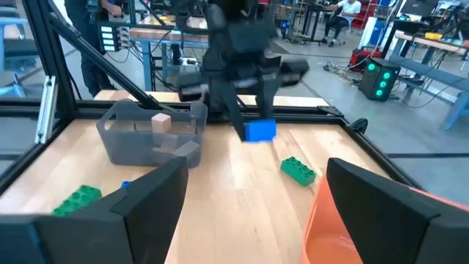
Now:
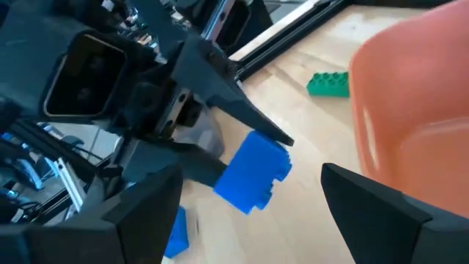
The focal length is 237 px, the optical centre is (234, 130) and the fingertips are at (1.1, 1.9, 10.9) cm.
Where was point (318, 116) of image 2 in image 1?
[278, 187]
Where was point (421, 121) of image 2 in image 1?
[336, 232]
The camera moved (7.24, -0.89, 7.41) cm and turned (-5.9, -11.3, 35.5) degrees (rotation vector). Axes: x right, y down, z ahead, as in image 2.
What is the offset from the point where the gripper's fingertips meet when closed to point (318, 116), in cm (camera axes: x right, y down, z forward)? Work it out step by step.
Match in image 1: (278, 187)
Lens distortion: small
Corrected for the turn = (278, 187) rotated by (5.9, 11.3, -35.5) degrees = (345, 114)
Shift in x = 345 − 318 = 27 px
Pixels from centre = 345 − 234 = 111 px
Depth = (focal length × move right − pixels from centre × move ahead) ÷ shift = (237 × 7.24 − 111 × 7.41) ÷ 27 = (1715.88 − 822.51) ÷ 27 = 893.37 ÷ 27 = 33.1 cm
Right of the camera = (x − centre x) × depth ÷ focal length = (318 − 234) × 33.1 ÷ 237 = 11.7 cm
Down from the camera = (y − centre y) × depth ÷ focal length = (116 − 130) × 33.1 ÷ 237 = -2.0 cm
From the fingertips = (right, down, depth) − fingertips = (11.7, -2.0, 33.1) − (1.1, 1.9, 10.9) = (10.6, -3.9, 22.2) cm
Between the fingers? no
